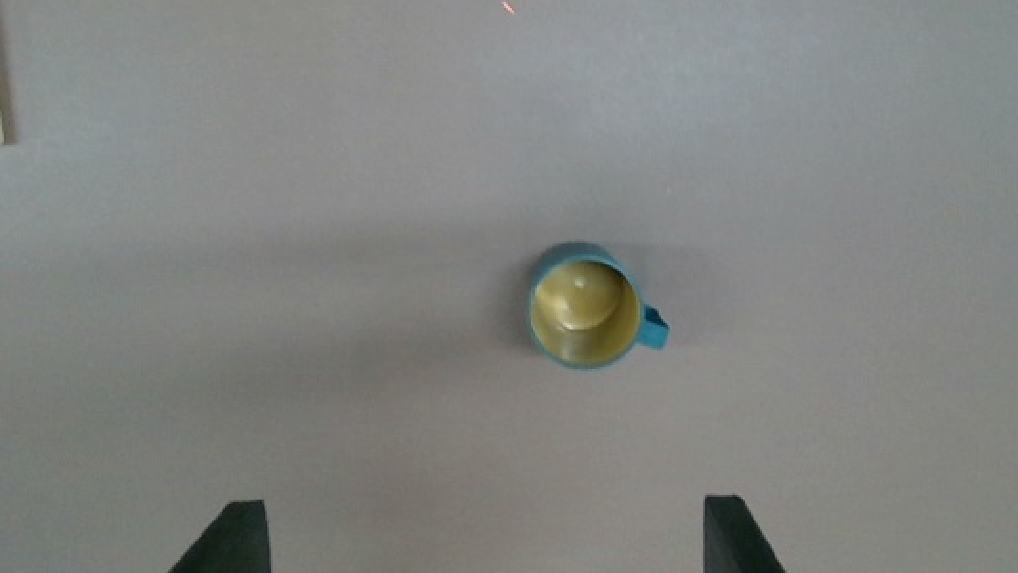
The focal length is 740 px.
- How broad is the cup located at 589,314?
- My estimate is 9.1 centimetres.
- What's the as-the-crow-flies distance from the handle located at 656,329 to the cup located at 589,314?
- About 6.8 centimetres, straight-line.
